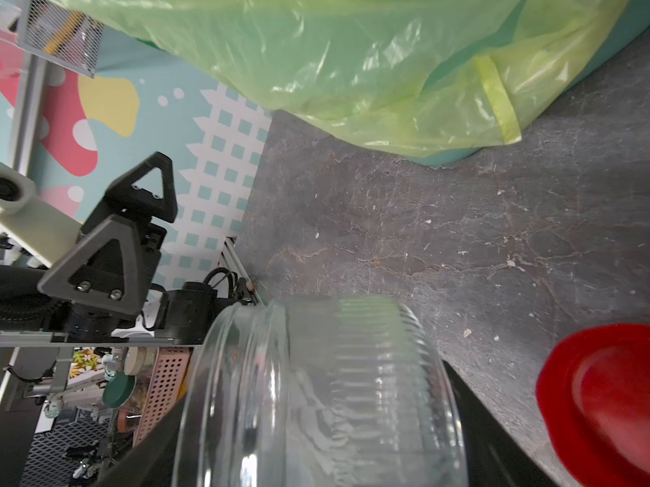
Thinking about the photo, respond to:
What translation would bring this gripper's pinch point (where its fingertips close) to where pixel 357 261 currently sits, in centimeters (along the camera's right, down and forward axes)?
(3.7, -3.0, 21.1)

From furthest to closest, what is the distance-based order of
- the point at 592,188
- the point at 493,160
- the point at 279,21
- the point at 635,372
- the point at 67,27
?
the point at 67,27 → the point at 493,160 → the point at 592,188 → the point at 635,372 → the point at 279,21

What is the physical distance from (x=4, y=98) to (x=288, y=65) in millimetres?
691

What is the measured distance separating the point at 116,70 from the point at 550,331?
76.5cm

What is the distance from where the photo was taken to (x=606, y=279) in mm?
149

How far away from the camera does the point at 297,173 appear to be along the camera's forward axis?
47.2 cm

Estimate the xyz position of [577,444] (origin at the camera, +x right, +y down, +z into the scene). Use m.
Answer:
(0.123, 0.092, 0.138)

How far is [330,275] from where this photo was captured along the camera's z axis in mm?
342

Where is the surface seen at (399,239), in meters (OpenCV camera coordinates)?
(0.072, -0.004, 0.266)

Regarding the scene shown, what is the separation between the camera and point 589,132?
6.48 inches

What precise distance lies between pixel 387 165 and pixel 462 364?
189 mm

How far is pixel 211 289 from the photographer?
1.435ft

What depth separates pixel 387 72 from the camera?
0.375 ft

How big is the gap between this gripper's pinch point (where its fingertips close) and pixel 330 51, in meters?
0.12

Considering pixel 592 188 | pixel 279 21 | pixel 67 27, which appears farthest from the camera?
pixel 67 27

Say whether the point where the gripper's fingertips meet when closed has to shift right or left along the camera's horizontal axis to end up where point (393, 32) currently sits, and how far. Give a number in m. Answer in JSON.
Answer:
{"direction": "right", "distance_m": 0.028}

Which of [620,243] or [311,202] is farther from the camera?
[311,202]

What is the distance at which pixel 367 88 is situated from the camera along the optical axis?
12.1cm

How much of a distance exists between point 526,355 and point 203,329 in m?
0.39

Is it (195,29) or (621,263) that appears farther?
(621,263)

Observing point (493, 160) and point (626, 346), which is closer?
point (626, 346)

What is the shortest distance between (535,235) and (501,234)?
0.02 metres

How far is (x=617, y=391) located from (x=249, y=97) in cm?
22.9

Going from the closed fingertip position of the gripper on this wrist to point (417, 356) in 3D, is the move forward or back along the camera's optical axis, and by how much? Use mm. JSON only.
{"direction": "back", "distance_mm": 23}

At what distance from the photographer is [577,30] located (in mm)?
111

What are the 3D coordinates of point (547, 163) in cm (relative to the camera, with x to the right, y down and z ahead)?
(14.4, -4.8, 17.9)

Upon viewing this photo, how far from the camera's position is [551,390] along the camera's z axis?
144 mm
